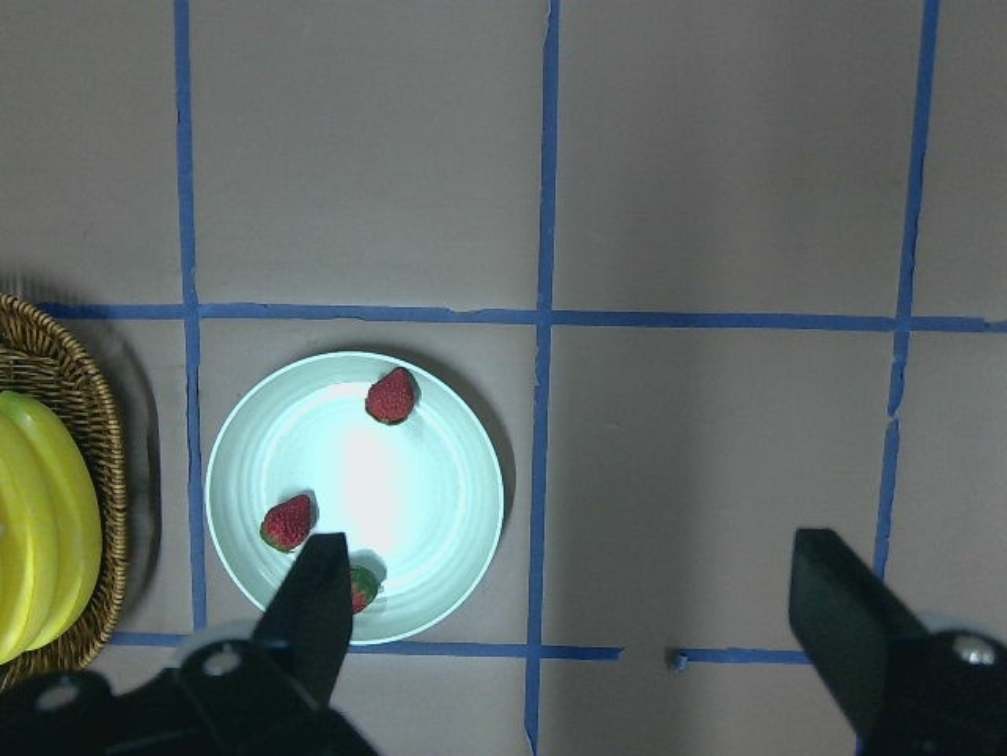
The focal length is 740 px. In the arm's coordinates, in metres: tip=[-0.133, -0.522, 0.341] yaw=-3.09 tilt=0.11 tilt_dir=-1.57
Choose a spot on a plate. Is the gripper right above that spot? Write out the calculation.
Plate: at (411, 489)
Where the gripper would land: (542, 384)
Offset right in the picture: about -0.090 m
Offset up in the picture: about -0.069 m
Picture right, in the arm's axes = (cos(yaw), sin(yaw)) = (cos(-3.09), sin(-3.09)) = (-0.999, -0.052)
Picture up, in the arm's axes = (-sin(yaw), cos(yaw)) = (0.052, -0.999)
Move = offset right * picture right + offset up * picture up = -0.090 * (-0.999, -0.052) + (-0.069) * (0.052, -0.999) = (0.086, 0.074) m
New position = tip + move = (-0.133, -0.522) + (0.086, 0.074) = (-0.047, -0.448) m
Length of the move = sqrt(0.086^2 + 0.074^2) = 0.113 m
Lined up (within 0.02 m)? 0.113 >= 0.02, so no
